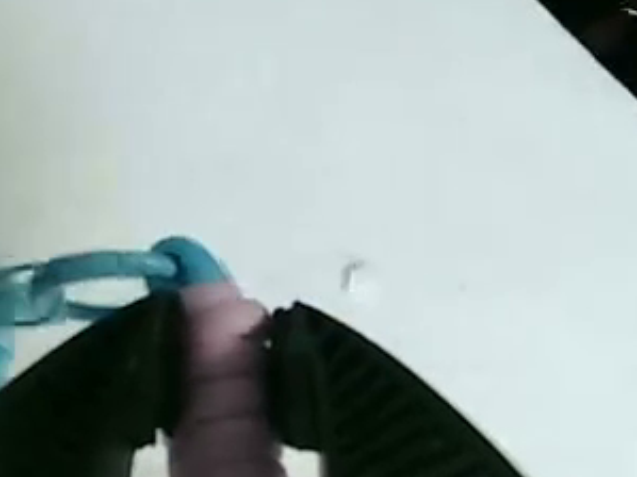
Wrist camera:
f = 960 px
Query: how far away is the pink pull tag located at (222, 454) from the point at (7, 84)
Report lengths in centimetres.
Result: Best guess: 28.6 centimetres.
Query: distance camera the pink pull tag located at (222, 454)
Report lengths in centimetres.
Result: It's 13.1 centimetres away.
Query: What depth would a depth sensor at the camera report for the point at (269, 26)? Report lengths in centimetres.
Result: 43.0 centimetres.
